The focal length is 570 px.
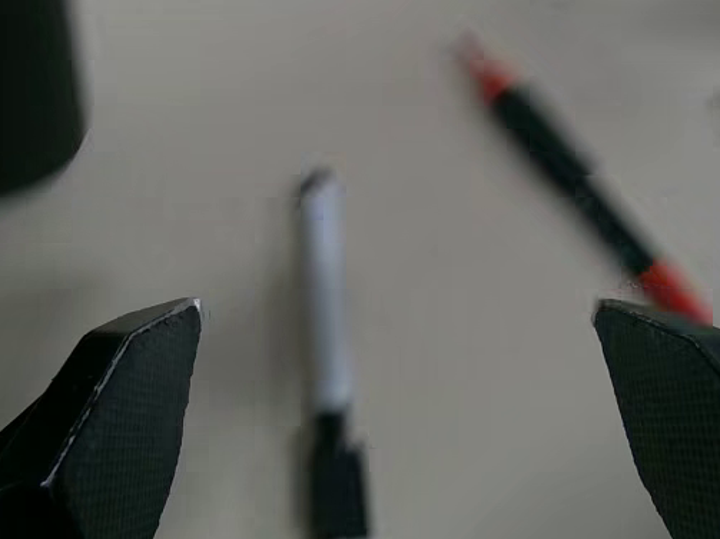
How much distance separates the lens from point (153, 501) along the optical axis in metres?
0.076

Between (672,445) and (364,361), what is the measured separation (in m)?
0.087

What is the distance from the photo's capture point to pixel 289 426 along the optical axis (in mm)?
141

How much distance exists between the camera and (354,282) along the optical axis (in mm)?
163

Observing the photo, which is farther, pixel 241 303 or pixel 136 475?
pixel 241 303

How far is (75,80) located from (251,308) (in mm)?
71

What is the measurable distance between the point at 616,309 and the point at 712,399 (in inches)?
1.04

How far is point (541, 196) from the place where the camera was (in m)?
0.201

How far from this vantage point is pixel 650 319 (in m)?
0.085

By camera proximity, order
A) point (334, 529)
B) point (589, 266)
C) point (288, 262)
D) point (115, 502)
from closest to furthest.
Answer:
point (115, 502), point (334, 529), point (288, 262), point (589, 266)

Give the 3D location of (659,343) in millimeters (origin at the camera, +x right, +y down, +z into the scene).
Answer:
(43, 11, 82)

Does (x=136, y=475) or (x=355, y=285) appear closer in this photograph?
(x=136, y=475)

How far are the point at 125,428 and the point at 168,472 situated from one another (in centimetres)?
1.7

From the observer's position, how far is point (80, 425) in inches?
2.36

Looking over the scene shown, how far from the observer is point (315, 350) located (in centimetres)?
15.1

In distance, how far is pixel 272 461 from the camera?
0.445 ft

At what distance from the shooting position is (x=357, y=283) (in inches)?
6.41

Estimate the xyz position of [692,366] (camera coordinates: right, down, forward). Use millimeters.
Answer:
(43, 13, 74)

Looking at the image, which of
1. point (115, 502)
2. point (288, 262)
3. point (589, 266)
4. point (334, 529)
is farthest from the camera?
point (589, 266)

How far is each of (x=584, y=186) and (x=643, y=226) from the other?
0.031m

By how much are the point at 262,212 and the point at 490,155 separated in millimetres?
87

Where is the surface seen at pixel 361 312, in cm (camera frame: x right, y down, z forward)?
(0.0, 1.2, 16.0)

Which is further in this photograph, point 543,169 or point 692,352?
point 543,169
